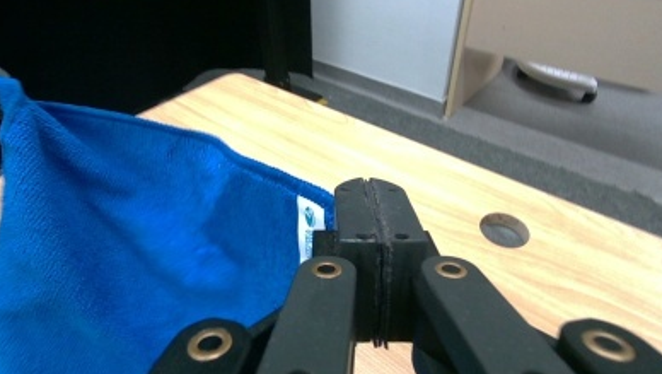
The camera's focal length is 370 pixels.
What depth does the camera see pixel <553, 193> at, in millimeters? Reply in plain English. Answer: Pixel <553, 193> is at a depth of 1245 millimeters.
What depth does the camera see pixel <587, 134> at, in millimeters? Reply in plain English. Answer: Pixel <587, 134> is at a depth of 1497 millimeters.
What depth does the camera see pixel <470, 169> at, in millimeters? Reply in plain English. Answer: Pixel <470, 169> is at a depth of 466 millimeters.
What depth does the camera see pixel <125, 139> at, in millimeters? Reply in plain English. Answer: Pixel <125, 139> is at a depth of 210 millimeters.
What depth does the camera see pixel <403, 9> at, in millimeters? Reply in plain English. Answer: Pixel <403, 9> is at a depth of 1504 millimeters.
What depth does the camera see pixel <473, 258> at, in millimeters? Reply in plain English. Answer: Pixel <473, 258> is at a depth of 364 millimeters.
